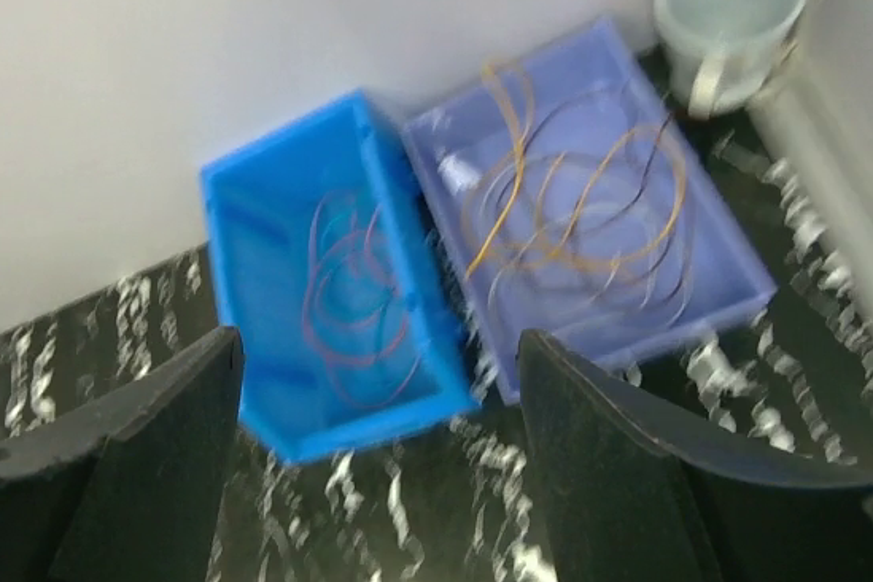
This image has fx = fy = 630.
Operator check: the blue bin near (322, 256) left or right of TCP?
Left.
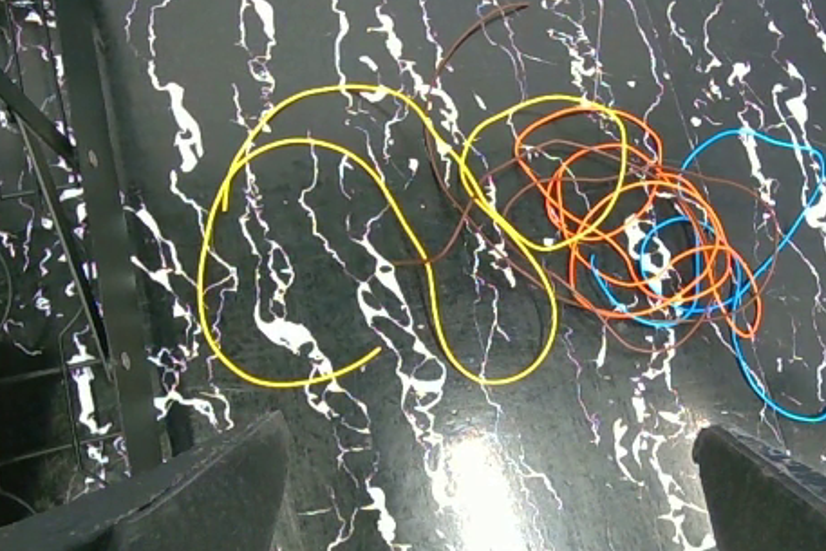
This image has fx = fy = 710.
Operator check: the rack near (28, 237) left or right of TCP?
Left.
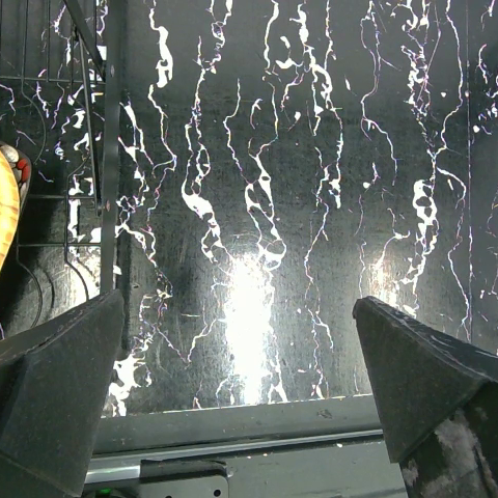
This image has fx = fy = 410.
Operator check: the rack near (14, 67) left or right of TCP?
Left.
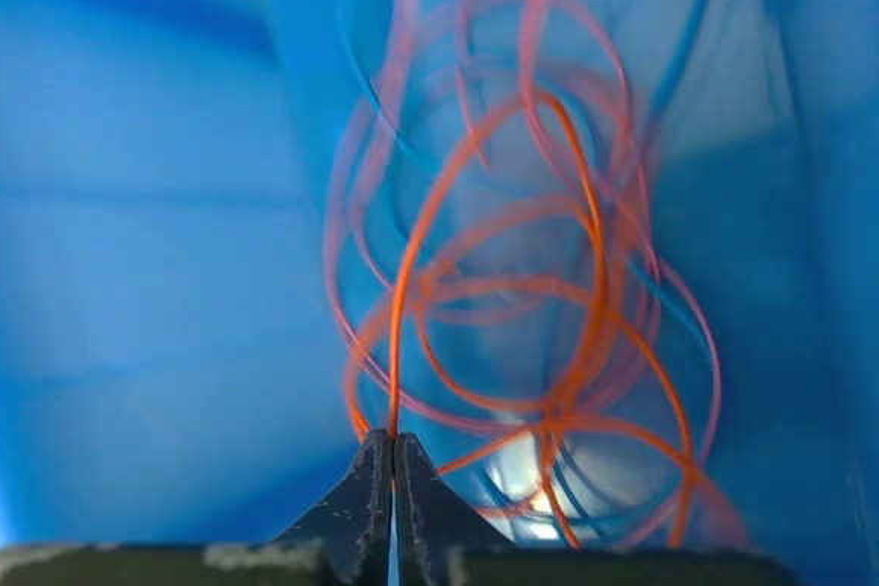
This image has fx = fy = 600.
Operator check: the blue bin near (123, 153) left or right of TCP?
Left.
